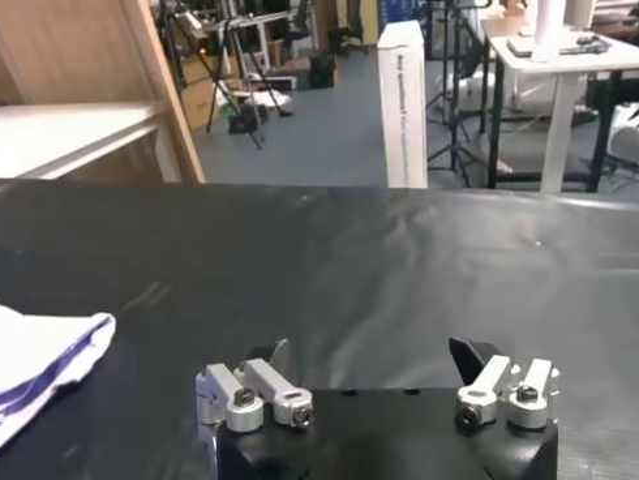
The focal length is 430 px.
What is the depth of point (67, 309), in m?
0.411
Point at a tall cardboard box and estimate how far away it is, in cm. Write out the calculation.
Location: (398, 46)
Edge pixels: (383, 106), (424, 103)
Apparent size = √((424 − 383)² + (106 − 103)²) = 41 px
Actual size ≈ 10.8 cm
Distance from the camera = focal length × actual size ÷ apparent size = 430 × 10.8 ÷ 41 = 113.3 cm
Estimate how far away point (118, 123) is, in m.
1.113
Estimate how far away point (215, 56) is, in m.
4.400
